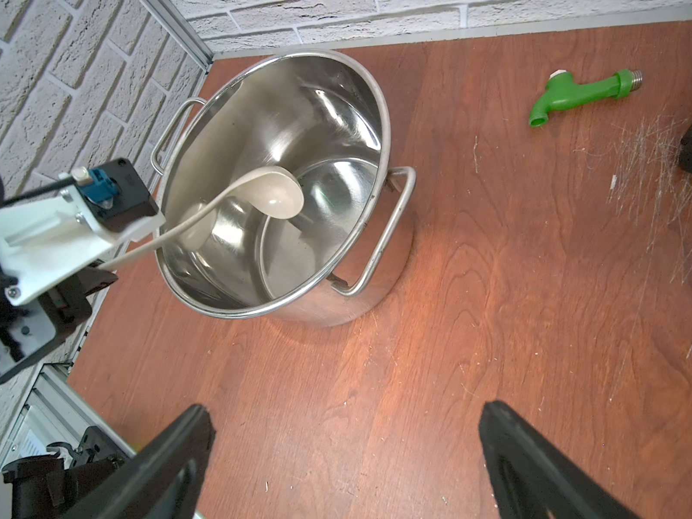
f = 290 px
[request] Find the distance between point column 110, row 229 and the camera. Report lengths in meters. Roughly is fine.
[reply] Roughly 0.18 meters from the viewpoint.
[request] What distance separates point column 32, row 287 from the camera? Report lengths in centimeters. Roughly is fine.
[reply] Roughly 17 centimeters from the viewpoint.
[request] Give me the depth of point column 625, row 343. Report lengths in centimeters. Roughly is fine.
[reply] The camera is 27 centimeters from point column 625, row 343.
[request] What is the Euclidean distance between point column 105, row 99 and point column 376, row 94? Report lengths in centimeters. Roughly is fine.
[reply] Best guess: 62 centimeters.
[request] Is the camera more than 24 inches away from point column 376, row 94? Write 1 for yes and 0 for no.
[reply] 0
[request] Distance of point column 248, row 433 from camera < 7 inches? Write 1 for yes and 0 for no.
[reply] 0
